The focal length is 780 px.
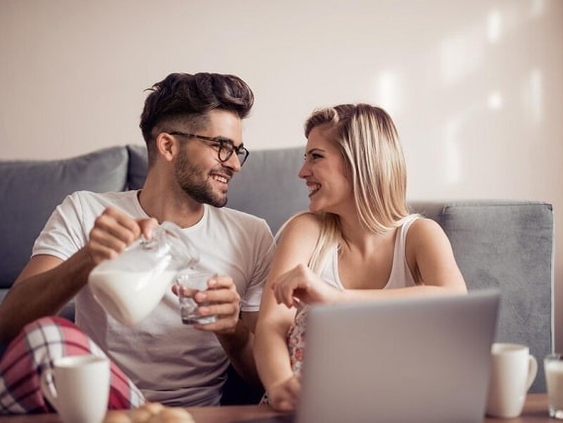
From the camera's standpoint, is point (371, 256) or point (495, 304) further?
point (371, 256)

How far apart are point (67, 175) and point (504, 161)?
170 cm

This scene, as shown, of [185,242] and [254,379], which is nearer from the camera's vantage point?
[185,242]

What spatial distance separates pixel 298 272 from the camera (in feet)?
4.45

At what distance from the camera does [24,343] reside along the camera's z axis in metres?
1.18

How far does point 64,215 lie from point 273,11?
153 centimetres

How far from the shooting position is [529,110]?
3.14m

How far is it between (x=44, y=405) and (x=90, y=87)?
2.04 m

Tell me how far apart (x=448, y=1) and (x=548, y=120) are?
63 centimetres

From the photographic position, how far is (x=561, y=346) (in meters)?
3.12

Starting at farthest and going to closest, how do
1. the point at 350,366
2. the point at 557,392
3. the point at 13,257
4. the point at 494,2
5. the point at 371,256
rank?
the point at 494,2 → the point at 13,257 → the point at 371,256 → the point at 557,392 → the point at 350,366

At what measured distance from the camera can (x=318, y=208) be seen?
1791mm

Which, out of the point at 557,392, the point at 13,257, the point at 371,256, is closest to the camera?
the point at 557,392

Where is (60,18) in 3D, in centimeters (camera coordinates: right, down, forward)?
(-85, -74, 299)

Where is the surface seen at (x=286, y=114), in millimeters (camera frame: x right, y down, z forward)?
(19, -380, 3043)

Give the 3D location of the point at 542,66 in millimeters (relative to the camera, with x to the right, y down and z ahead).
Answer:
(1059, -585, 3143)

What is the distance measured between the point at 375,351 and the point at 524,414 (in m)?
0.32

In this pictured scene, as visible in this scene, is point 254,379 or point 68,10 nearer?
point 254,379

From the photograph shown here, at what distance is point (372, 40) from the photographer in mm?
3085

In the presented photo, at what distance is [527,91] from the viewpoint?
3.14 m

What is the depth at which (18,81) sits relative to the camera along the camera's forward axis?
2.99 metres

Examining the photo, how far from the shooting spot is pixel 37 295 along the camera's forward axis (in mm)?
1595

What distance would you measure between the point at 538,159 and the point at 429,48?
63 centimetres
